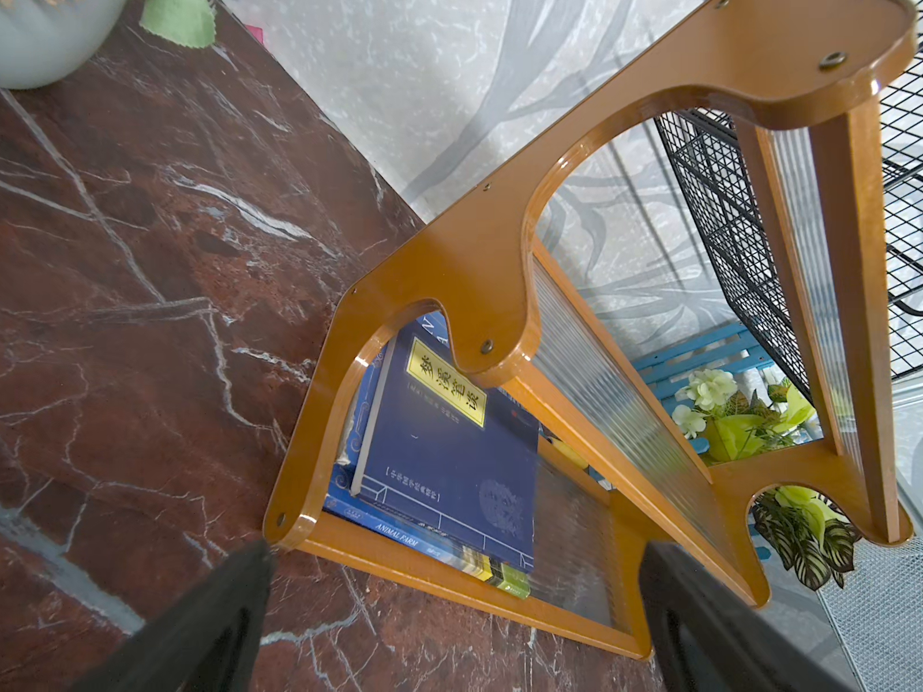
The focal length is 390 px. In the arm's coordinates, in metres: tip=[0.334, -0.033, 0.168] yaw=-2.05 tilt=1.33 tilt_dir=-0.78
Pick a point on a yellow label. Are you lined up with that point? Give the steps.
Yellow label: at (428, 368)
Going straight down, the gripper lands at: (184, 628)
Offset right in the picture ≈ 0.087 m
Offset up in the picture ≈ 0.159 m
Picture right, in the arm's axes = (cos(yaw), sin(yaw)) = (cos(-2.05), sin(-2.05)) = (-0.461, -0.887)
Picture up, in the arm's axes = (-sin(yaw), cos(yaw)) = (0.887, -0.461)
Move = offset right · picture right + offset up · picture up = 0.087 · (-0.461, -0.887) + 0.159 · (0.887, -0.461) = (0.101, -0.150) m
Goal = tip + move = (0.334, -0.033) + (0.101, -0.150) = (0.435, -0.183) m
Distance to move = √(0.101² + (-0.150)²) = 0.181 m
Lined up (within 0.02 m)? 0.181 ≥ 0.02, so no
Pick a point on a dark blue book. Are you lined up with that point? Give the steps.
Dark blue book: at (447, 462)
Going straight down, the gripper lands at: (184, 628)
Offset right in the picture ≈ 0.118 m
Offset up in the picture ≈ 0.101 m
Picture right, in the arm's axes = (cos(yaw), sin(yaw)) = (cos(-2.05), sin(-2.05)) = (-0.461, -0.887)
Picture up, in the arm's axes = (-sin(yaw), cos(yaw)) = (0.887, -0.461)
Move = offset right · picture right + offset up · picture up = 0.118 · (-0.461, -0.887) + 0.101 · (0.887, -0.461) = (0.035, -0.151) m
Goal = tip + move = (0.334, -0.033) + (0.035, -0.151) = (0.369, -0.184) m
Distance to move = √(0.035² + (-0.151)²) = 0.155 m
Lined up (within 0.02 m)? 0.155 ≥ 0.02, so no
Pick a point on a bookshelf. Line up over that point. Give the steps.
Bookshelf: at (740, 61)
Going straight down, the gripper lands at: (184, 628)
Offset right in the picture ≈ 0.028 m
Offset up in the picture ≈ 0.153 m
Picture right, in the arm's axes = (cos(yaw), sin(yaw)) = (cos(-2.05), sin(-2.05)) = (-0.461, -0.887)
Picture up, in the arm's axes = (-sin(yaw), cos(yaw)) = (0.887, -0.461)
Move = offset right · picture right + offset up · picture up = 0.028 · (-0.461, -0.887) + 0.153 · (0.887, -0.461) = (0.123, -0.095) m
Goal = tip + move = (0.334, -0.033) + (0.123, -0.095) = (0.457, -0.128) m
Distance to move = √(0.123² + (-0.095)²) = 0.155 m
Lined up before moving (within 0.02 m)? 0.155 ≥ 0.02, so no
